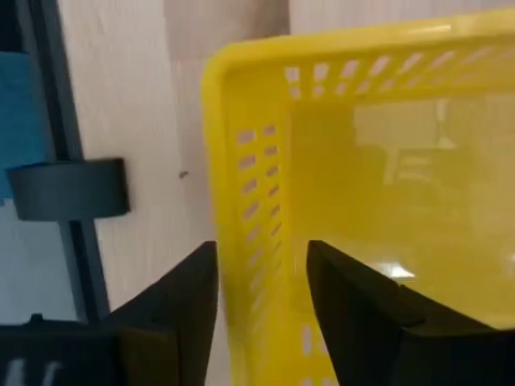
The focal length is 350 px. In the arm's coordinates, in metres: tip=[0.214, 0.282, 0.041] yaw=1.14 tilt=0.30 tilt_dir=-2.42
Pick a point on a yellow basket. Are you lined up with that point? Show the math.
Yellow basket: at (388, 135)
Where the gripper would land: (262, 254)
Offset right in the picture ≈ 0.040 m
Offset up in the picture ≈ 0.035 m
Picture right, in the arm's axes = (cos(yaw), sin(yaw)) = (cos(1.14), sin(1.14)) = (0.418, 0.909)
Picture up, in the arm's axes = (-sin(yaw), cos(yaw)) = (-0.909, 0.418)
Move = offset right × picture right + offset up × picture up = 0.040 × (0.418, 0.909) + 0.035 × (-0.909, 0.418) = (-0.015, 0.051) m
Target = tip + move = (0.214, 0.282) + (-0.015, 0.051) = (0.199, 0.333) m
Length of the move = √((-0.015)² + 0.051²) = 0.053 m
Lined up (within 0.02 m)? 0.053 ≥ 0.02, so no
